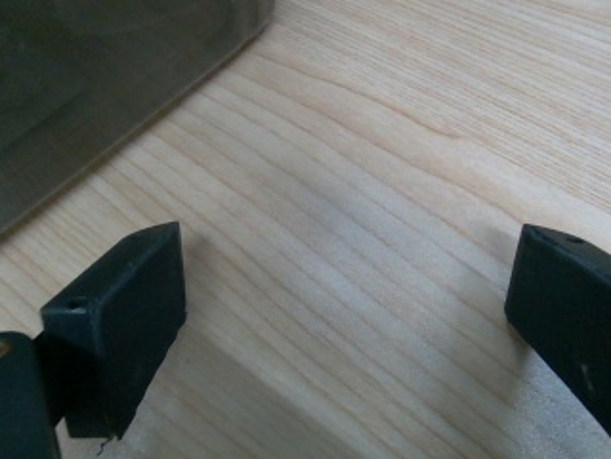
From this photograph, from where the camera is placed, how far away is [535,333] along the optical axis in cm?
8.2

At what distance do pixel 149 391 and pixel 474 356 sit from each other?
7.4cm

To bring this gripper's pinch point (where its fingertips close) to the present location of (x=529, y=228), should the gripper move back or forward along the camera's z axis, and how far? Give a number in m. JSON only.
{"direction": "back", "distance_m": 0.029}

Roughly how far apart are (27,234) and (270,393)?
7.8 cm

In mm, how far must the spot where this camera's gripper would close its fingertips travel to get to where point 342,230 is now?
6

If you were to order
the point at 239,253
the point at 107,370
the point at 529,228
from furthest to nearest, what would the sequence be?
the point at 239,253
the point at 529,228
the point at 107,370

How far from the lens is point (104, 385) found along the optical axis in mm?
61

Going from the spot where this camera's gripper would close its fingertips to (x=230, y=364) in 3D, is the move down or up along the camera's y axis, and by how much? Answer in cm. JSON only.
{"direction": "down", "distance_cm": 2.4}

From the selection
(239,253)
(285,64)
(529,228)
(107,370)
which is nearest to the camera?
(107,370)

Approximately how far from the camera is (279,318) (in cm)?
10.0

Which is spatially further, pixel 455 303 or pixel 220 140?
pixel 220 140

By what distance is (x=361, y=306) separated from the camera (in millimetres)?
101

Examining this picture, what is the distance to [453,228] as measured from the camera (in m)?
0.111

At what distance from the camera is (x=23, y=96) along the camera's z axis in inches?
3.47

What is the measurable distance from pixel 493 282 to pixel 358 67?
0.082 m

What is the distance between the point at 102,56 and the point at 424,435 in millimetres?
113

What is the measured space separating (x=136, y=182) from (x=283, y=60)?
65mm

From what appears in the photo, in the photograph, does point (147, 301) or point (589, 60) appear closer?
point (147, 301)

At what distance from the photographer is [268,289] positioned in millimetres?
104

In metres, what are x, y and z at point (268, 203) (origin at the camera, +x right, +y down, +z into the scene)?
(-0.010, -0.007, 0.115)

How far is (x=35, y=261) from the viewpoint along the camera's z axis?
107mm

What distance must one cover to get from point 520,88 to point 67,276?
0.146 metres

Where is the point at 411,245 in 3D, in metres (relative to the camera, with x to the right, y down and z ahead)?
(0.028, 0.004, 0.109)

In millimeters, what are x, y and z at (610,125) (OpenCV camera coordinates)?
(95, -32, 128)

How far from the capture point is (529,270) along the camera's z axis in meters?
0.082

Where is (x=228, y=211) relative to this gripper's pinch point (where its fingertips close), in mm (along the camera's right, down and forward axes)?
(-30, -11, 2)
